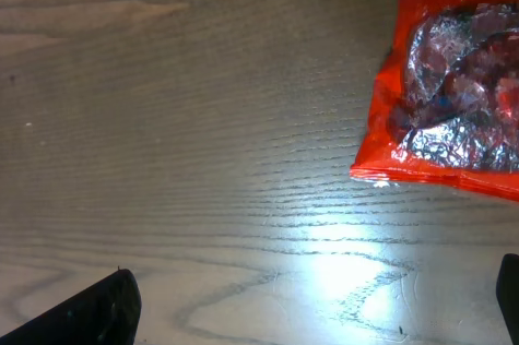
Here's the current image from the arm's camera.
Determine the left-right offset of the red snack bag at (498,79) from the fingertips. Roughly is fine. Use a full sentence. Measured sideways from the fingers, the position of the red snack bag at (498,79) is 0.08 m to the right.
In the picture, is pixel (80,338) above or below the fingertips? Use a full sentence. Pixel (80,338) appears below the fingertips in the picture.
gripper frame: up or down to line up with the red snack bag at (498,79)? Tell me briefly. Shift up.
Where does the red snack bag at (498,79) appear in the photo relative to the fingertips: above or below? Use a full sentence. The red snack bag at (498,79) appears above the fingertips in the photo.
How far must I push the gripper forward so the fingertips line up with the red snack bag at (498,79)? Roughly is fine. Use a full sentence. The remaining forward travel before the fingers are even with the red snack bag at (498,79) is 0.08 m.
